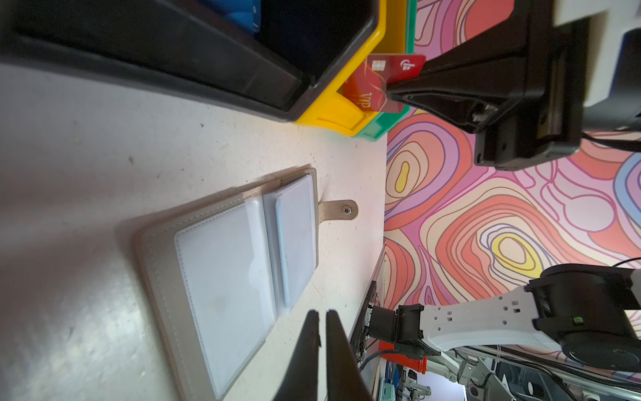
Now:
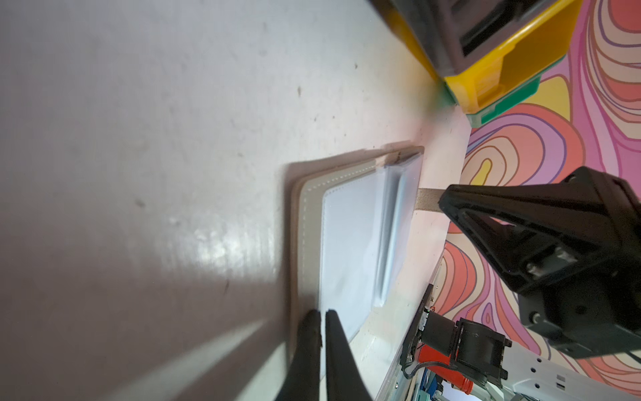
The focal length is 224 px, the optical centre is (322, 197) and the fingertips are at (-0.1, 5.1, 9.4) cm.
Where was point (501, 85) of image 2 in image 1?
[362, 112]
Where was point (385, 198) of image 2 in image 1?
[265, 222]
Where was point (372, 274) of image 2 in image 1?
[266, 287]
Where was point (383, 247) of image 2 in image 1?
[276, 262]
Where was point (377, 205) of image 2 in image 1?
[255, 229]
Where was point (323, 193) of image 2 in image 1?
[173, 235]
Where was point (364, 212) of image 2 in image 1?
[238, 238]
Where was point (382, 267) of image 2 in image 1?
[279, 279]
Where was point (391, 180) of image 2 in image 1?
[268, 206]
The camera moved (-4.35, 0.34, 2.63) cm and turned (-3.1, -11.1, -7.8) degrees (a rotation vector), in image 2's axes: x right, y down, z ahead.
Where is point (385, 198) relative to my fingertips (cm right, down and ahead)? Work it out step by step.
Match in image 1: (265, 222)
Lens distortion: small
With the camera's turn undone = (265, 222) rotated by (3.1, 11.1, 7.8) degrees = (308, 204)
Disparity in x = 308 − 385 = -77 px
Pixels from centre = 308 − 322 = -14 px
Depth = (focal length × move right − pixels from centre × move ahead) ÷ disparity = (224 × (-4.35) − (-14) × 2.63) ÷ (-77) = (-974.4 − (-36.82)) ÷ (-77) = -937.58 ÷ (-77) = 12.2 cm
Right of the camera = (x − centre x) × depth ÷ focal length = (385 − 322) × 12.2 ÷ 224 = 3.4 cm
Down from the camera = (y − centre y) × depth ÷ focal length = (198 − 197) × 12.2 ÷ 224 = 0.1 cm
From the fingertips = (right, down, depth) − fingertips = (3.4, 0.1, 12.2) − (-0.1, 5.1, 9.4) = (3.5, -5.0, 2.8) cm
Between the fingers? no
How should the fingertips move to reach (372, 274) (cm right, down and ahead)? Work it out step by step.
Match in image 1: (266, 287)
Lens distortion: small
With the camera's turn undone = (266, 287) rotated by (3.1, 11.1, 7.8) degrees = (301, 265)
Disparity in x = 301 − 372 = -71 px
Pixels from centre = 301 − 322 = -21 px
Depth = (focal length × move right − pixels from centre × move ahead) ÷ disparity = (224 × (-4.35) − (-21) × 2.63) ÷ (-71) = (-974.4 − (-55.23)) ÷ (-71) = -919.17 ÷ (-71) = 12.9 cm
Right of the camera ≈ 2.9 cm
Down from the camera ≈ 4.1 cm
From the fingertips = (right, down, depth) − fingertips = (2.9, 4.1, 12.9) − (-0.1, 5.1, 9.4) = (3.0, -1.0, 3.5) cm
Between the fingers? no
